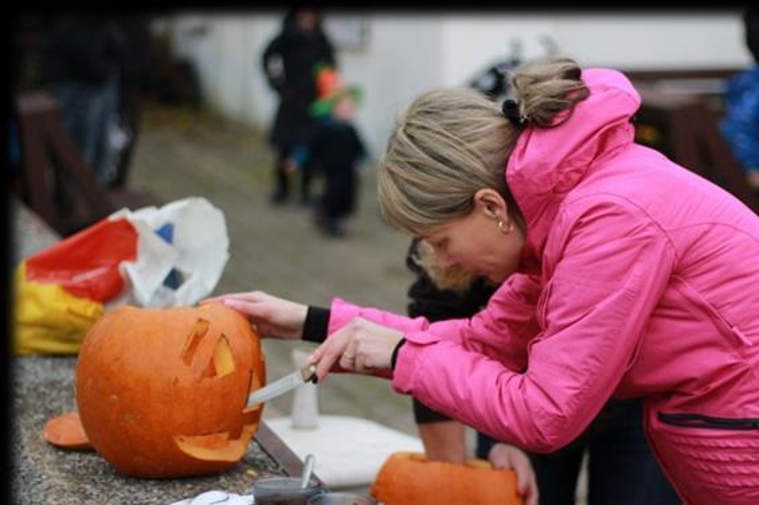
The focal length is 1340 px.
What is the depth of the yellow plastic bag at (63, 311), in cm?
377.1
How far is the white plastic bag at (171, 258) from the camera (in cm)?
354.5
